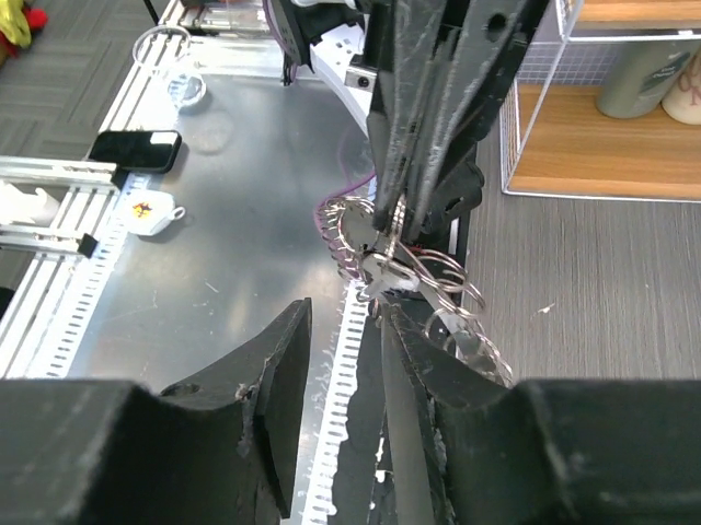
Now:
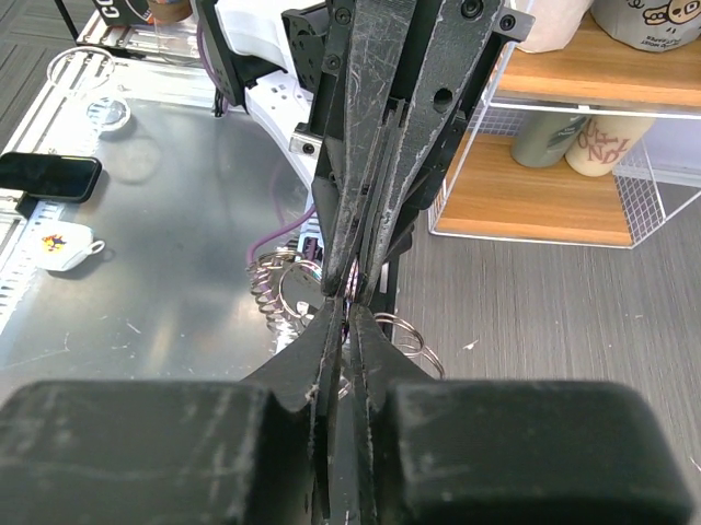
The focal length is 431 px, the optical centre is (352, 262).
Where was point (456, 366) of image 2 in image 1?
[530, 330]
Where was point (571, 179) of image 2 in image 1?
[668, 129]
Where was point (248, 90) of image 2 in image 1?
[312, 47]
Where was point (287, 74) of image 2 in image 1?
[351, 27]
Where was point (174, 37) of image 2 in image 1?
[245, 12]
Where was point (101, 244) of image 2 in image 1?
[182, 210]
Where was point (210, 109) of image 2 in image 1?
[279, 79]
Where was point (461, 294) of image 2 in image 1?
[537, 256]
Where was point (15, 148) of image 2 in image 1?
[109, 127]
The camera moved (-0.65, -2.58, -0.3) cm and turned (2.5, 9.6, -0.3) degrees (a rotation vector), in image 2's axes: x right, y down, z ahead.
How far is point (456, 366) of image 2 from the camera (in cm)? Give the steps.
Same point in image 1: (530, 330)
Lens distortion: small
Corrected for the turn = (530, 330) rotated by (-2.5, -9.6, 0.3) degrees = (451, 346)
Shift in y = 346 - 366 = -20 px
Pixels from centre = 346 - 262 = 84 px
Depth = (focal length * move down - pixels from centre * move ahead) / shift = (431 * (-2.58) - 84 * (-0.3)) / (-20) = (-1111.98 - (-25.2)) / (-20) = -1086.78 / (-20) = 54.3 cm
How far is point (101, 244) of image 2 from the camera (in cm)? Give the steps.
Same point in image 1: (182, 210)
Lens distortion: small
Corrected for the turn = (182, 210) rotated by (-2.5, -9.6, 0.3) degrees = (93, 224)
Shift in y = 224 - 244 = -20 px
Pixels from centre = 224 - 262 = -38 px
Depth = (focal length * move down - pixels from centre * move ahead) / shift = (431 * (-2.58) - (-38) * (-0.3)) / (-20) = (-1111.98 - 11.4) / (-20) = -1123.38 / (-20) = 56.2 cm
